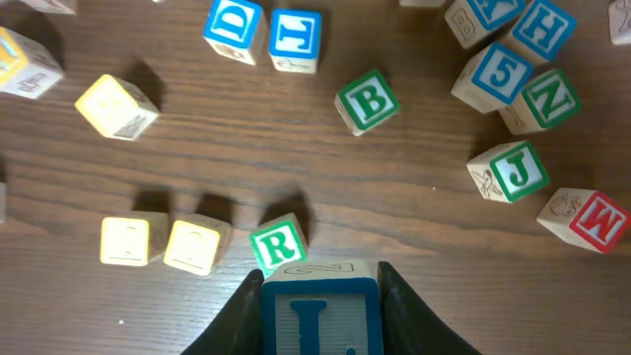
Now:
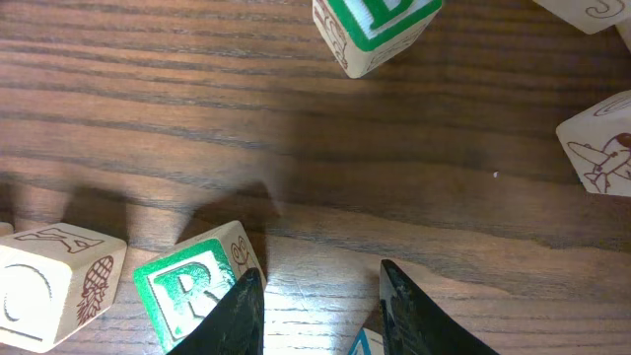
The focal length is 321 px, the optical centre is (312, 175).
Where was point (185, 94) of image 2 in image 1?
[264, 143]
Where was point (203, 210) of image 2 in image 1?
[273, 207]
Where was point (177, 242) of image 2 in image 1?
[259, 224]
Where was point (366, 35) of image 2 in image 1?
[362, 122]
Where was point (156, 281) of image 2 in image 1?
[260, 240]
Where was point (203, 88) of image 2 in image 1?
[274, 140]
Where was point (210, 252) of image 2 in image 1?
[287, 227]
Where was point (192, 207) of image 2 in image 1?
[267, 205]
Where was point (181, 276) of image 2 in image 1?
[273, 238]
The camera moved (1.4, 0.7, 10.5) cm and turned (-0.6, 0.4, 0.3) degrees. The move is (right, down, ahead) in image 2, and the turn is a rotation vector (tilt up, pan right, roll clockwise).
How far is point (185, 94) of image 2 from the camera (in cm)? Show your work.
Same point in image 1: (264, 143)
Lens distortion: small
Without the rotation = (264, 143) rotated by (0.6, -0.4, -0.3) degrees = (261, 140)
Parallax in x = 261 - 185 = 76 px
Pixels from centre = 261 - 312 = -51 px
Depth = (focal length · move right - pixels from centre · move ahead) / parallax = (321 · 1.4 - (-51) · 10.5) / 76 = (449.4 - (-535.5)) / 76 = 984.9 / 76 = 13.0 cm
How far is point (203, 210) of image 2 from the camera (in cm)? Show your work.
Same point in image 1: (273, 207)
Lens distortion: small
Without the rotation = (273, 207) rotated by (0.6, -0.4, -0.3) degrees = (271, 204)
Parallax in x = 271 - 203 = 68 px
Pixels from centre = 271 - 312 = -41 px
Depth = (focal length · move right - pixels from centre · move ahead) / parallax = (321 · 1.4 - (-41) · 10.5) / 68 = (449.4 - (-430.5)) / 68 = 879.9 / 68 = 12.9 cm
